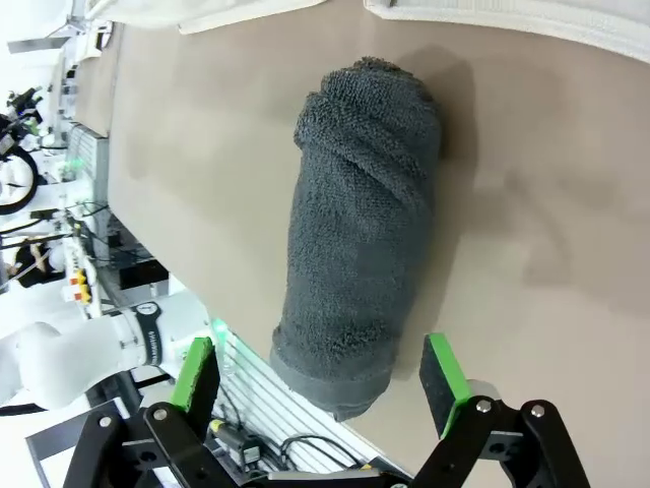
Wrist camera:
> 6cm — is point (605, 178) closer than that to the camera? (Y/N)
N
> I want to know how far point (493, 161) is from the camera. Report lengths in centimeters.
Approximately 18.7cm.
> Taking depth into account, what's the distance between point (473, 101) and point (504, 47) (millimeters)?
approx 38mm
